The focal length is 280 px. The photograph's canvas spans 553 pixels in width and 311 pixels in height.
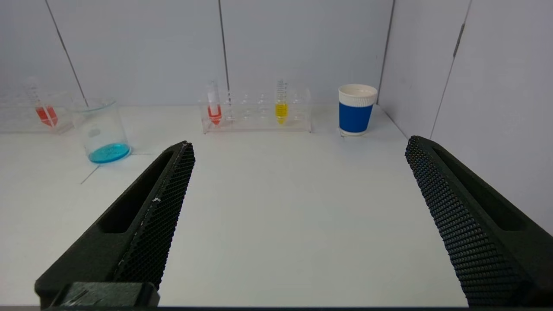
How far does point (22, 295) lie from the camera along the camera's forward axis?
0.979 feet

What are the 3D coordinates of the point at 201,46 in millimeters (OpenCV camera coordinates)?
(-190, -276, 689)

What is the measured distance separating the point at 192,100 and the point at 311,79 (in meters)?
0.33

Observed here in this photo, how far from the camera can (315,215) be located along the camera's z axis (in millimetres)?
395

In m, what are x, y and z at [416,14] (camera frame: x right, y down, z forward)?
(0.262, -0.275, 0.531)

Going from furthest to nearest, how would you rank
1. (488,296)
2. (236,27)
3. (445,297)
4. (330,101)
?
(330,101) → (236,27) → (445,297) → (488,296)

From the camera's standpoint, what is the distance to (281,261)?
0.33m

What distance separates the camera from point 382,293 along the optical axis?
0.29 m

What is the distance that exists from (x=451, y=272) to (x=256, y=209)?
0.25 metres

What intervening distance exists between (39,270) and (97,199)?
0.13m

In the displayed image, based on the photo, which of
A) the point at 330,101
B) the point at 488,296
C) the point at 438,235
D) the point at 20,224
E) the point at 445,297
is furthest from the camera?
the point at 330,101

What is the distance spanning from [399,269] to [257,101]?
54.6 cm

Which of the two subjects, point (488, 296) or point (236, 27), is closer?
point (488, 296)

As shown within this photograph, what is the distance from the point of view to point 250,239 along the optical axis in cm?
36.0

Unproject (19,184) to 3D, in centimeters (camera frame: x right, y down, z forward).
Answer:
(-43.3, 4.2, 46.6)

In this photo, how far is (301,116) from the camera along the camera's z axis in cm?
60.7

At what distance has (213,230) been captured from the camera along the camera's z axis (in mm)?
374

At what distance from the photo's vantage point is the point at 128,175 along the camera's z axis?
0.49 m

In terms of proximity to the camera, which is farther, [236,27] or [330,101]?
[330,101]

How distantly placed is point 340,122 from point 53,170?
553 millimetres

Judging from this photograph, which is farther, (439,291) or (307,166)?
(307,166)

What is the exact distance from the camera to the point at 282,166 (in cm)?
50.1

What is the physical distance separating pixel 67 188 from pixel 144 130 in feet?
0.71
